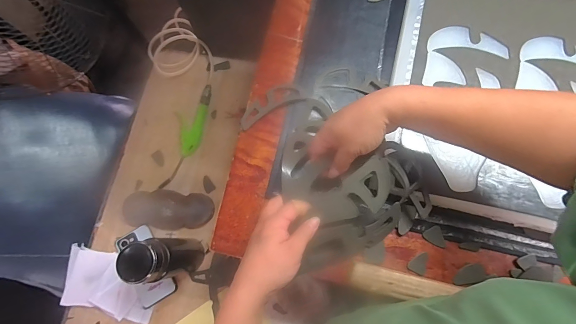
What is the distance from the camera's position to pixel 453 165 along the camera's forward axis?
39.8 cm

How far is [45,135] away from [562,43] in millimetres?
1318

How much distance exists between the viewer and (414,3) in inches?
18.16

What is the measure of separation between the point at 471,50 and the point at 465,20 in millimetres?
51

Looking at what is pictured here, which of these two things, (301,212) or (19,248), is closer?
(301,212)

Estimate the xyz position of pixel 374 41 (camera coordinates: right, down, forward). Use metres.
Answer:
(0.139, -0.194, 0.487)

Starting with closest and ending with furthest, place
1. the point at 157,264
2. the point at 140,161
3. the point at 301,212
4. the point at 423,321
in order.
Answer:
the point at 423,321
the point at 301,212
the point at 157,264
the point at 140,161

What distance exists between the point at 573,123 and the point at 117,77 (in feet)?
6.557

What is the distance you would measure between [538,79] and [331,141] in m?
0.317

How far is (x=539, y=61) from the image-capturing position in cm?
42.1

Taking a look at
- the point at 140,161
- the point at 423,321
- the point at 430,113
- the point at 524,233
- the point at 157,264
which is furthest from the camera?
the point at 140,161

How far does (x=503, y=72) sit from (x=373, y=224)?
0.934ft

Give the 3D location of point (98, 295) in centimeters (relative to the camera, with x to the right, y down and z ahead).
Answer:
(-40.3, 28.4, 64.3)

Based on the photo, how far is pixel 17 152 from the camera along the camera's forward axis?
98.0 cm

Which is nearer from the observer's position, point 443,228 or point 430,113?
point 430,113

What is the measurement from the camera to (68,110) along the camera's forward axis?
3.458ft

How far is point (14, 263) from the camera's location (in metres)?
0.889

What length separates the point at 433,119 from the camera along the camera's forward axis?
0.289 metres

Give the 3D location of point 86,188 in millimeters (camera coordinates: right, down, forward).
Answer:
(-619, 80, 931)

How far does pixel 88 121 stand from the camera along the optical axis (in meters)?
1.032

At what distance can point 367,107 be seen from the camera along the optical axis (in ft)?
1.036

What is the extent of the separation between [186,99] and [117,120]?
0.402m

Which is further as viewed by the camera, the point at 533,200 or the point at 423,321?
the point at 533,200
